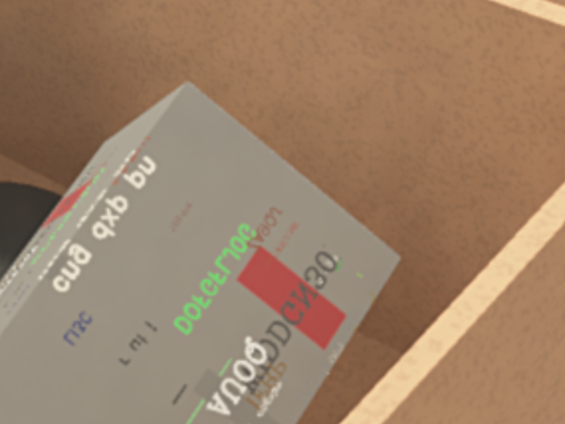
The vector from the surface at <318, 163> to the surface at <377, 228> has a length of 0.030m.
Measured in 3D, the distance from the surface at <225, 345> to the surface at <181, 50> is 0.169m.
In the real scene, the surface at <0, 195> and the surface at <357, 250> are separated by 0.235m, point to point.
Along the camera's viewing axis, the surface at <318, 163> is 0.542m out.
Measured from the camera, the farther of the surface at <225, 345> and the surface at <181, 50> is the surface at <181, 50>.
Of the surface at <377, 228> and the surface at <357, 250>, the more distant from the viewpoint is the surface at <377, 228>.
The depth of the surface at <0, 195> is 0.627m.
